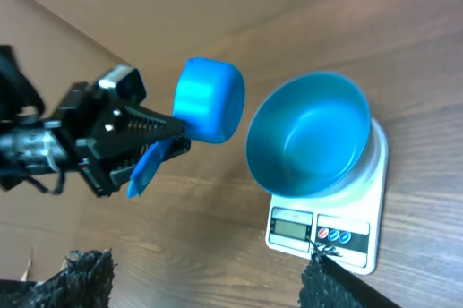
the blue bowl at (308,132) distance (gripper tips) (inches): 14.5
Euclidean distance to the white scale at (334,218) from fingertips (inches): 13.1
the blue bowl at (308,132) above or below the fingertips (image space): above
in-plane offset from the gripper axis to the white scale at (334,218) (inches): right 6.3 / down 6.2
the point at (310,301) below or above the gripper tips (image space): below
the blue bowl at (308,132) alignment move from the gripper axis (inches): right 5.5 / down 2.8
